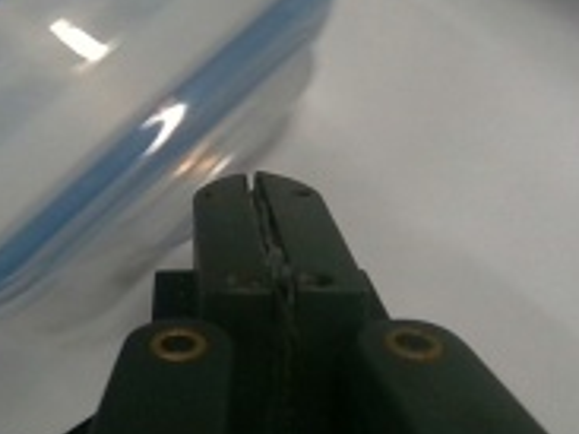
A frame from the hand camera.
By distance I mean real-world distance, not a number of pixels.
The segment joining the spot at [498, 150] and the spot at [352, 153] has a length of 30 millimeters.
Between the spot at [517, 403] and the spot at [359, 185], the one that comes first in depth is the spot at [517, 403].
From the viewpoint of this photo, the spot at [317, 356] is 80 millimeters away.
The range from the camera to the spot at [280, 429] is 80 millimeters.
For the spot at [292, 369] versus the spot at [352, 153], closer to the camera is the spot at [292, 369].
The camera sees the spot at [498, 150] at a depth of 153 millimeters.
